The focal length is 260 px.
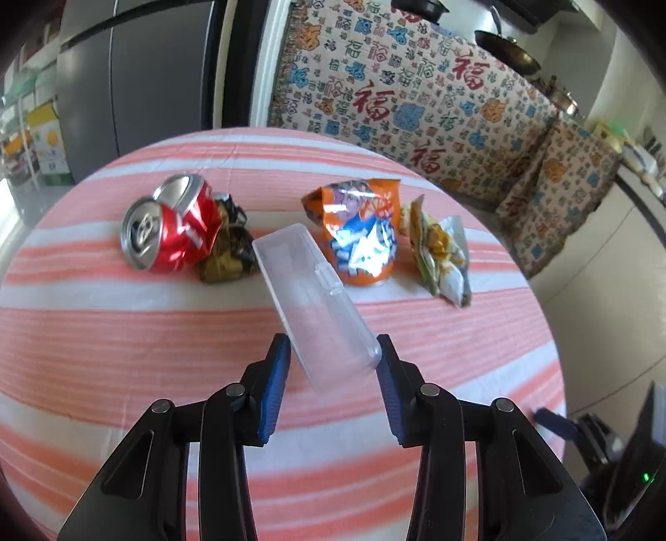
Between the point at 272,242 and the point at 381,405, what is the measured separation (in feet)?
0.40

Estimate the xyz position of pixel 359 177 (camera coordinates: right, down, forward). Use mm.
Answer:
(38, -129, 322)

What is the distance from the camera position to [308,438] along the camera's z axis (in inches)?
5.02

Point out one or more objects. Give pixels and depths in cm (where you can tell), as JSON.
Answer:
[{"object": "orange packet", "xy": [358, 233], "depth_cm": 17.5}, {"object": "clear plastic case", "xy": [316, 308]}, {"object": "striped tablecloth", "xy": [125, 333], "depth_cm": 13.1}, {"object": "pale wrapper", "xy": [441, 258], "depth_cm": 21.3}]

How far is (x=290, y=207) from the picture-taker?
0.809ft

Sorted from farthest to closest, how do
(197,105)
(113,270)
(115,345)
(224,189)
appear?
(197,105) → (224,189) → (113,270) → (115,345)

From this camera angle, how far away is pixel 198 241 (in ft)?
0.50

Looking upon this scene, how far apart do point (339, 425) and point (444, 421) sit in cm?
9.3

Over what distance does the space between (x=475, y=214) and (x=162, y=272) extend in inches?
44.75

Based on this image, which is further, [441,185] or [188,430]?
[441,185]

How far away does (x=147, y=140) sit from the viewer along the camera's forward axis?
67.9 centimetres

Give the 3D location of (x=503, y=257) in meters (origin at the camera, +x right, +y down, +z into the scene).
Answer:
(0.246, -0.025, 0.305)

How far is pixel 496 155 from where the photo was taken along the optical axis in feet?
2.40

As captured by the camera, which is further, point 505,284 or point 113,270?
point 505,284

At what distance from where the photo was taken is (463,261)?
0.700ft

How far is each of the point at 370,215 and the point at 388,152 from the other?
2.432 ft

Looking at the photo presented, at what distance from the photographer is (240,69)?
532 millimetres

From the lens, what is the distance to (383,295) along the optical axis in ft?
0.68
